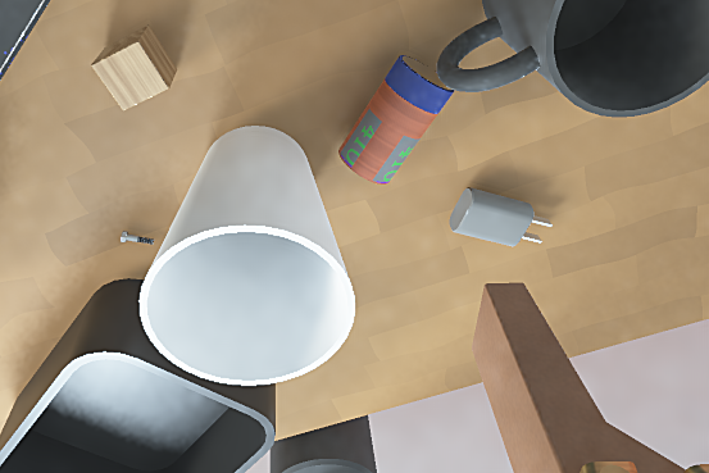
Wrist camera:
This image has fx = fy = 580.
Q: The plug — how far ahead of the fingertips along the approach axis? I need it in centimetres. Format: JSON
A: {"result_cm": 19.1}
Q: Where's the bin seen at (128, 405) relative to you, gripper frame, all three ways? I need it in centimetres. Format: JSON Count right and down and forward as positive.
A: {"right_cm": -11.1, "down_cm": 29.0, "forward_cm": 19.5}
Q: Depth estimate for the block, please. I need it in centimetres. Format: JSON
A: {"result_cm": 27.4}
